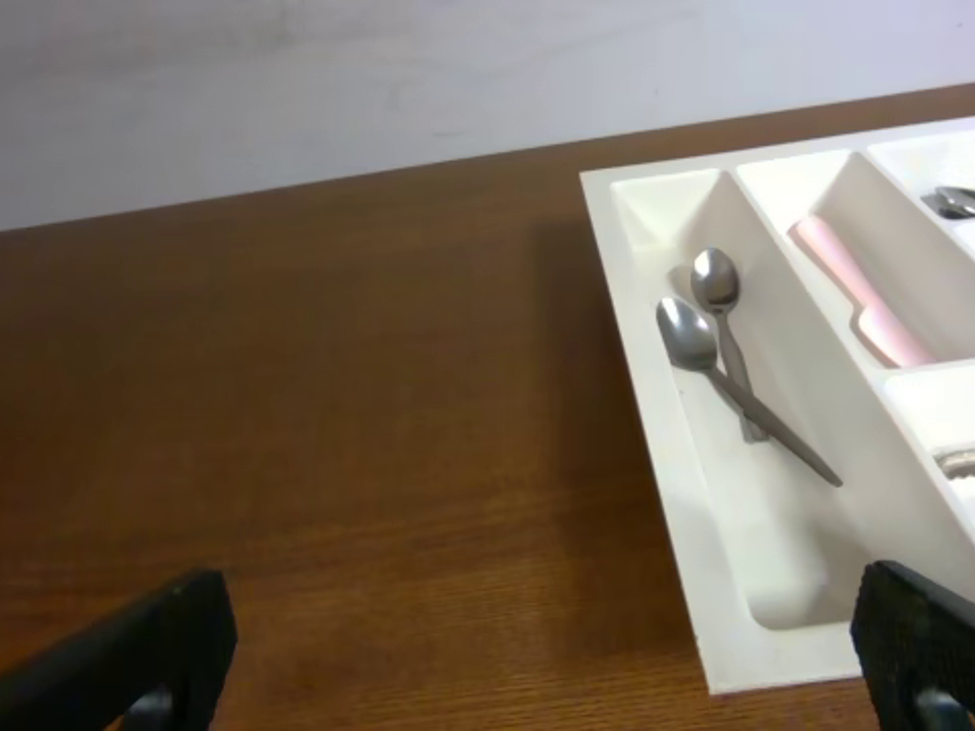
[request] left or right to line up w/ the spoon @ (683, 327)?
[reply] Right.
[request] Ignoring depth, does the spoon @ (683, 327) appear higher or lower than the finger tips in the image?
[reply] Higher.
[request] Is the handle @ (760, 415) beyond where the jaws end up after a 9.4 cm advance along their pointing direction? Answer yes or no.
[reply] Yes.
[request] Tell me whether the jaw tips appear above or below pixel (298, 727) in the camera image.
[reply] Above.
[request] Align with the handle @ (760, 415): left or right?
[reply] Right.
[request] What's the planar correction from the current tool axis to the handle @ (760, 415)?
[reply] 10.0 cm to the right; 8.5 cm down.
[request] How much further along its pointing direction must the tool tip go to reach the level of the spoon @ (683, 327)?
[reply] 24.5 cm.
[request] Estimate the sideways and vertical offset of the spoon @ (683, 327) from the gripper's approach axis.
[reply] 7.0 cm to the right; 6.0 cm down.
